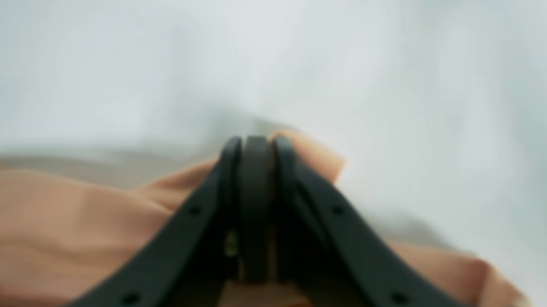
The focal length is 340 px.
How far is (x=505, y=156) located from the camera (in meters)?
0.12

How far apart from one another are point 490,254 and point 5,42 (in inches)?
10.31

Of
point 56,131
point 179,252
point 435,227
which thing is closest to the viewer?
point 179,252

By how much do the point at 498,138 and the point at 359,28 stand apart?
0.216ft

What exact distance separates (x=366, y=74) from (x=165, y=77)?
91mm

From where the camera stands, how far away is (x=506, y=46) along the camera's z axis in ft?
0.40

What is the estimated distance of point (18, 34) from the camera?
19.2 centimetres

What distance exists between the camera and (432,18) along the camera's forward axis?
13.1 cm

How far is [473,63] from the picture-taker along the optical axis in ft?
0.41

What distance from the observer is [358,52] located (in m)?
0.14

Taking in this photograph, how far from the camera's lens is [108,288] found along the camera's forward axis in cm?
5.9

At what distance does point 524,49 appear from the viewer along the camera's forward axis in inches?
4.76

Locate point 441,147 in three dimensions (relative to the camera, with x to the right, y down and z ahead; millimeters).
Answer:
(61, -2, 123)

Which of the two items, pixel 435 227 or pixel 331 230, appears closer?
pixel 331 230

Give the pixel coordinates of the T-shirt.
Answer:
[15,221]

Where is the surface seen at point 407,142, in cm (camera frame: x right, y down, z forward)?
(5.0, -0.4, 12.7)

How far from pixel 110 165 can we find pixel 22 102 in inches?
2.79

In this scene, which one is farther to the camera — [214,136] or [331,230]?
[214,136]
